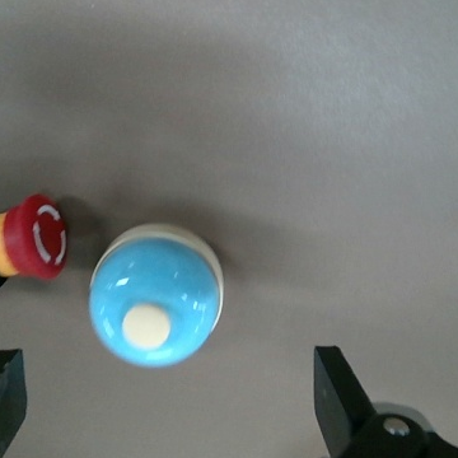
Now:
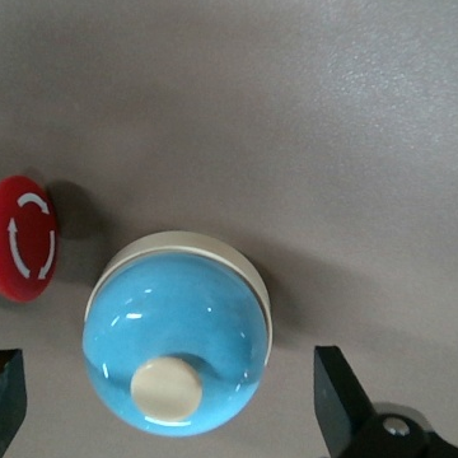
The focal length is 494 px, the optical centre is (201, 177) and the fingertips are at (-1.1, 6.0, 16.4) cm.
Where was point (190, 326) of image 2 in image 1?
[161, 286]
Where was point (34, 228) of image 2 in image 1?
[51, 229]
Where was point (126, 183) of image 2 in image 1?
[113, 193]
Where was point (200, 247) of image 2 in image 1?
[169, 232]
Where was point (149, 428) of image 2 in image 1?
[138, 357]
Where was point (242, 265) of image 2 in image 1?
[199, 243]
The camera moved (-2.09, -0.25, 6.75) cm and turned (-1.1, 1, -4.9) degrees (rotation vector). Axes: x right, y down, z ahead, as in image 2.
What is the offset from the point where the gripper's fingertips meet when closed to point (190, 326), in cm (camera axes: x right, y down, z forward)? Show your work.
Same point in image 1: (161, 286)
Lens distortion: small
Corrected for the turn = (161, 286) rotated by (1.1, -1, 4.9) degrees = (144, 272)
Disparity in y = 272 - 326 = -54 px
Pixels from centre = 272 - 177 = 95 px
Depth = (focal length · move down - pixels from centre · move ahead) / disparity = (494 · (-0.25) - 95 · 6.75) / (-54) = (-123.5 - 641.25) / (-54) = -764.75 / (-54) = 14.2 cm
Right of the camera = (x - centre x) · depth / focal length = (190 - 201) · 14.2 / 494 = -0.3 cm
Down from the camera = (y - centre y) · depth / focal length = (326 - 177) · 14.2 / 494 = 4.3 cm
Offset = (right, down, depth) - fingertips = (-0.3, 4.3, 14.2) - (-1.1, 6.0, 16.4) = (0.8, -1.7, -2.2) cm
Between the fingers? no
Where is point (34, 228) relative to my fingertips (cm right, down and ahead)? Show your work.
Same point in image 1: (51, 229)
Lens distortion: small
Corrected for the turn = (51, 229) rotated by (1.1, -1, 4.9) degrees = (38, 206)
Disparity in y = 206 - 228 = -22 px
Pixels from centre = 206 - 177 = 29 px
Depth = (focal length · move down - pixels from centre · move ahead) / disparity = (494 · (-0.25) - 29 · 6.75) / (-22) = (-123.5 - 195.75) / (-22) = -319.25 / (-22) = 14.5 cm
Right of the camera = (x - centre x) · depth / focal length = (34 - 201) · 14.5 / 494 = -4.9 cm
Down from the camera = (y - centre y) · depth / focal length = (228 - 177) · 14.5 / 494 = 1.5 cm
Offset = (right, down, depth) - fingertips = (-4.9, 1.5, 14.5) - (-1.1, 6.0, 16.4) = (-3.8, -4.5, -1.9) cm
Between the fingers? no
